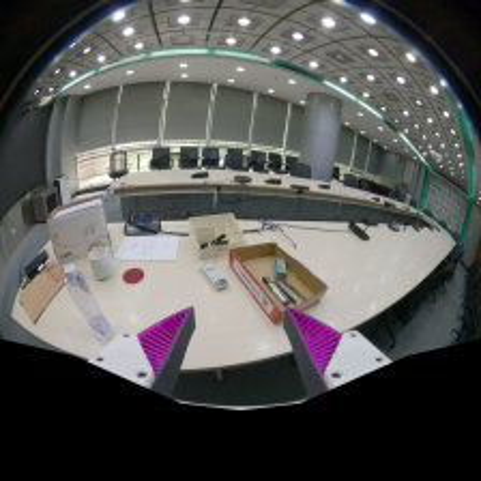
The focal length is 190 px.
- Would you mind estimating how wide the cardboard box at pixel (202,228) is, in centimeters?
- I'd put it at 22 cm.
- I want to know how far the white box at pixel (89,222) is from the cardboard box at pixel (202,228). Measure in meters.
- Around 0.53 m, point to point.
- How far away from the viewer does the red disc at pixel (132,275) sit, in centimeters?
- About 62 cm.
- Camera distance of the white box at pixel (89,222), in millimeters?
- Its depth is about 592 mm.
